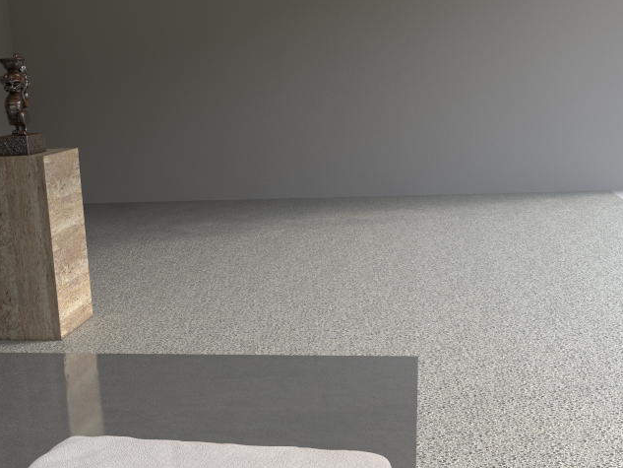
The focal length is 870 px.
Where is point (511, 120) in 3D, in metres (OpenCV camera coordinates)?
(1.42, -0.81, 6.33)

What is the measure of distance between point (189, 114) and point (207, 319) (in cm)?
342

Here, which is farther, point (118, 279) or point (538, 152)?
point (538, 152)

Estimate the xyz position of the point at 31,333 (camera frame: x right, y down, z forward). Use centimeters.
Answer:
(-106, 38, 326)

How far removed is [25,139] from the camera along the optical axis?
319cm

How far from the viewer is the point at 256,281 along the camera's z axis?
13.3ft

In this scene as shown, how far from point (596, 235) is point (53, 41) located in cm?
424

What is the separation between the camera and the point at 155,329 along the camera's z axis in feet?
11.0

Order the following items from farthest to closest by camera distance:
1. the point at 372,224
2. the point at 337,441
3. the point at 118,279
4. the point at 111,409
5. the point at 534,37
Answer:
1. the point at 534,37
2. the point at 372,224
3. the point at 118,279
4. the point at 111,409
5. the point at 337,441

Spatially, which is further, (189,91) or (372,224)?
(189,91)

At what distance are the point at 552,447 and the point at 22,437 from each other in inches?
55.5

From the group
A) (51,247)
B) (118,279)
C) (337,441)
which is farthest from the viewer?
(118,279)

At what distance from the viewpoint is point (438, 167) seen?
6451mm

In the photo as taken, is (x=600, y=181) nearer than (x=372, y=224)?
No

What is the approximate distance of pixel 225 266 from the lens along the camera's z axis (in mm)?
4394

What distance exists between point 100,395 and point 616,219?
11.8 feet

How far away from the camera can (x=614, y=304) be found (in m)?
3.46

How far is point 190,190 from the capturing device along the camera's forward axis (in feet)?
22.0

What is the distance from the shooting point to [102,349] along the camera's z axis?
3.13 meters

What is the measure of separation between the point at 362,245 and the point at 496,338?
5.69 feet

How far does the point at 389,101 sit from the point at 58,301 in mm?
3720

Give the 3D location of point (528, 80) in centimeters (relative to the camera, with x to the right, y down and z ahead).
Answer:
(152, -108, 626)

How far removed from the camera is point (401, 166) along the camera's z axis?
21.3ft
